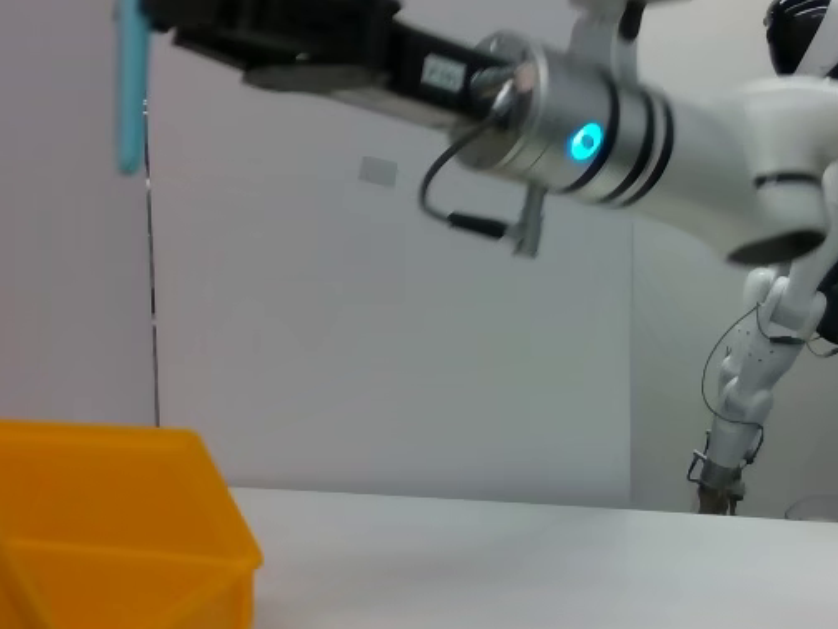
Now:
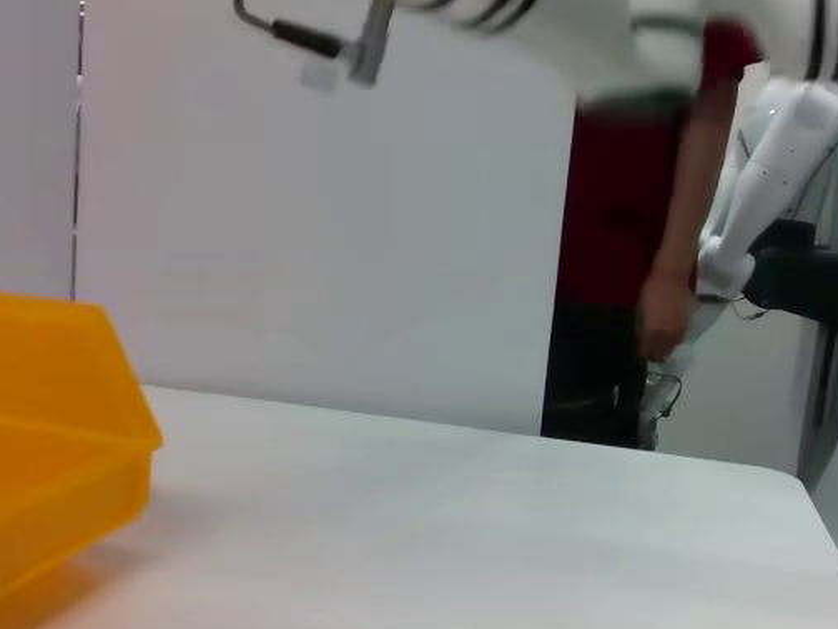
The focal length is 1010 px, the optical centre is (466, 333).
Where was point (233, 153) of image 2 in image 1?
[301, 253]
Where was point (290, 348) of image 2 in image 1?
[371, 439]
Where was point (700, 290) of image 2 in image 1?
[773, 333]
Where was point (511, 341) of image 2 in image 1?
[592, 414]
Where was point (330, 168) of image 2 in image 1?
[396, 258]
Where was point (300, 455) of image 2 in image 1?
[392, 550]
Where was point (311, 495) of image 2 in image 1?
[409, 594]
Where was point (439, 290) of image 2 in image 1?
[515, 368]
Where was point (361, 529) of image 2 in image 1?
out of view
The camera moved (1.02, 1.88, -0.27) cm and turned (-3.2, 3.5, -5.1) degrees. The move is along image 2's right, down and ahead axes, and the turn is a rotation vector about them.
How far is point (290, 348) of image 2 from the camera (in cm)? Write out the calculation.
Match in image 1: (371, 439)
Lens distortion: small
Corrected for the turn = (371, 439) rotated by (3.2, -3.5, 5.1) degrees = (302, 371)
Parallax in y = 371 - 348 = 23 px
Pixels from centre = 371 - 333 = 38 px
Depth = (focal length × move down - pixels from centre × move ahead) / parallax = (1010 × 1.88 - 38 × (-0.27)) / 23 = (1898.8 - (-10.26)) / 23 = 1909.06 / 23 = 83.0 cm
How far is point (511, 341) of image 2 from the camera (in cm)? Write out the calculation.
Match in image 1: (592, 414)
Lens distortion: small
Corrected for the turn = (592, 414) rotated by (3.2, -3.5, 5.1) degrees = (524, 365)
Parallax in y = 365 - 341 = 24 px
Pixels from centre = 365 - 333 = 32 px
Depth = (focal length × move down - pixels from centre × move ahead) / parallax = (1010 × 1.88 - 32 × (-0.27)) / 24 = (1898.8 - (-8.64)) / 24 = 1907.44 / 24 = 79.5 cm
